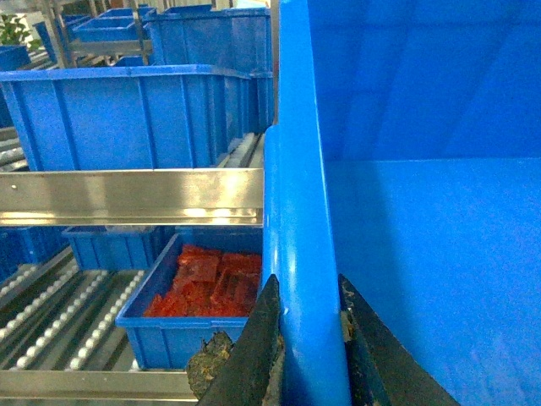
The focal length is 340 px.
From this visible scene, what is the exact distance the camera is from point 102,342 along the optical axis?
972 mm

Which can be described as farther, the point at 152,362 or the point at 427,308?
the point at 152,362

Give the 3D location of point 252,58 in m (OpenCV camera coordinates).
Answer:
(-0.080, -0.476, 1.067)

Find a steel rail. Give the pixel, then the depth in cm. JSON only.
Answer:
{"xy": [128, 194], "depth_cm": 54.2}

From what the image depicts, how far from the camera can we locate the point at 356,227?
28.2 centimetres

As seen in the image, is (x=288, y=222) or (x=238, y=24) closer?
(x=288, y=222)

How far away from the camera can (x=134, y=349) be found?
85.9 cm

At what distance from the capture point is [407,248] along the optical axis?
0.273 metres

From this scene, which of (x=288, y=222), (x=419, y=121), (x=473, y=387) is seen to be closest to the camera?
(x=288, y=222)

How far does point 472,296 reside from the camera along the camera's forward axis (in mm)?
251

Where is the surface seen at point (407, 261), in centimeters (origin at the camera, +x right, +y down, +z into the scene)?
(10.1, 4.0, 26.7)

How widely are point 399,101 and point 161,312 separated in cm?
85.0

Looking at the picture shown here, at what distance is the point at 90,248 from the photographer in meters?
1.092

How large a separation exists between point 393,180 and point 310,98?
19.7 centimetres

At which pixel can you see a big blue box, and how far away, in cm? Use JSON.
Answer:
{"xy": [128, 118], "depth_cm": 53.6}

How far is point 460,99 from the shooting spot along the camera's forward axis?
0.255 m

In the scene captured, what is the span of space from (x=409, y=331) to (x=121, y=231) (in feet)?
3.295

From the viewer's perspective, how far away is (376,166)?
0.313m
